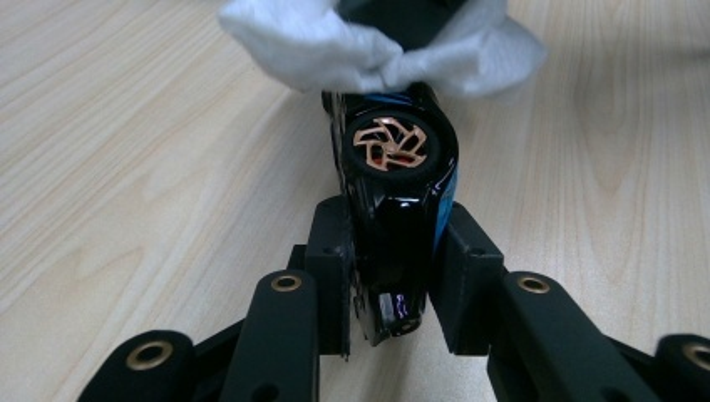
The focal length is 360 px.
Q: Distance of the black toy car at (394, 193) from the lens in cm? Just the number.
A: 6.7
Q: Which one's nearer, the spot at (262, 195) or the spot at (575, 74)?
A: spot at (262, 195)
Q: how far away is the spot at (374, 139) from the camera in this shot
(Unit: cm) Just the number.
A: 7.1
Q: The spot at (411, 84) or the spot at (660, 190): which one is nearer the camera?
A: spot at (411, 84)
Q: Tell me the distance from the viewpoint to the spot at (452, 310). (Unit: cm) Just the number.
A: 7.6
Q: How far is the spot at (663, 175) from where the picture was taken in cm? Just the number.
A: 16.0
